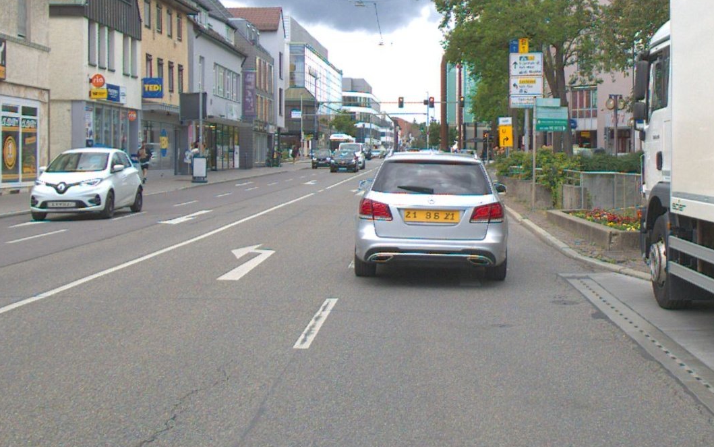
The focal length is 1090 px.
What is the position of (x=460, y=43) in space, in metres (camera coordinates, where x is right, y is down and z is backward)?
(4.99, -8.25, -51.96)

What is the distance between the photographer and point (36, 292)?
11598 millimetres

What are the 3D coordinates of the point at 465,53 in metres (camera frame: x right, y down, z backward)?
(5.79, -8.62, -57.61)

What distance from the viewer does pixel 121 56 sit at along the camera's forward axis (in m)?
47.8

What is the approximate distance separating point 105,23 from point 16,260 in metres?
31.4

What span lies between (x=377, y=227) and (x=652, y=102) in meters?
3.28

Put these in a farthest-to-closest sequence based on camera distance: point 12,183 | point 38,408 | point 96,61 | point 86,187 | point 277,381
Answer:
1. point 96,61
2. point 12,183
3. point 86,187
4. point 277,381
5. point 38,408

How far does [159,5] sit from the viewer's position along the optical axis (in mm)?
55095

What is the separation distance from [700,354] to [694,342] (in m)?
0.42

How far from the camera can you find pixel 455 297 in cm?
1150

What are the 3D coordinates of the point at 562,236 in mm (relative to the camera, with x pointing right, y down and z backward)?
(3609, 223, -18969)

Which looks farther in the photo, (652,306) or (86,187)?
(86,187)

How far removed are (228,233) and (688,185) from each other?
38.3 ft

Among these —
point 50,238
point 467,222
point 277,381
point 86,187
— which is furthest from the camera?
point 86,187

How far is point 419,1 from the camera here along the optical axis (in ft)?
178

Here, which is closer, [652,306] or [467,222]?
[652,306]

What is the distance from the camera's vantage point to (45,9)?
38.3 metres

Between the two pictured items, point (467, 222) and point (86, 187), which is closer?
point (467, 222)

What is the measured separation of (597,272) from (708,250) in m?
5.37

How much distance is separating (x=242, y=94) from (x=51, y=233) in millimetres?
59827

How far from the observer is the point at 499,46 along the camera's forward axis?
5105 cm

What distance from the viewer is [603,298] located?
1158 cm

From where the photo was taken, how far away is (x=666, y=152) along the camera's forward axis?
35.1 ft
